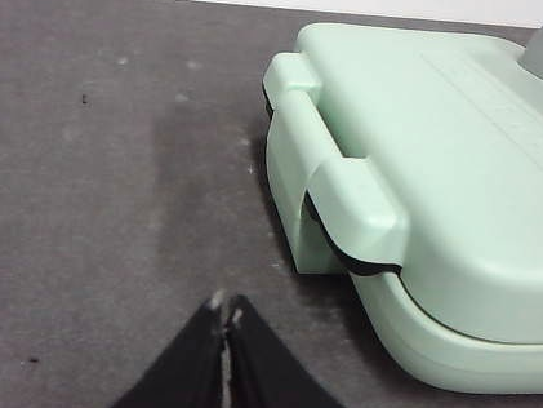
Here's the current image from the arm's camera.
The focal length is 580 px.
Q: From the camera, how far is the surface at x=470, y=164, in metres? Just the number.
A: 0.260
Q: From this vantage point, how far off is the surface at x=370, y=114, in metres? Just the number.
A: 0.289
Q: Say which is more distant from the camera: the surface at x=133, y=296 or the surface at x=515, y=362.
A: surface at x=133, y=296
